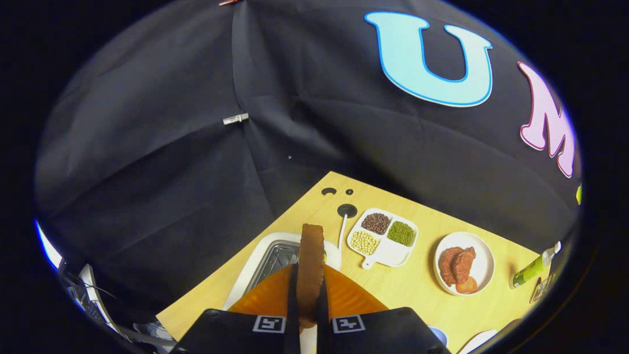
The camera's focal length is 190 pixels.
**Question:** Point to the wooden table, then give the depth in centimetres.
**Answer:** (397, 289), 29 cm

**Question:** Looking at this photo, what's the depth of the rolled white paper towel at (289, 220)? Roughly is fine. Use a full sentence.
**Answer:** I'd need a view that shows the rolled white paper towel, and this one doesn't.

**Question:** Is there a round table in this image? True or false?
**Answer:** false

**Question:** how far is the point at (222, 108) from the point at (310, 132) in real life
Roughly is fine. Use a full sentence.
**Answer:** The 3D distance between the point at (310, 132) and the point at (222, 108) comes to 34 cm.

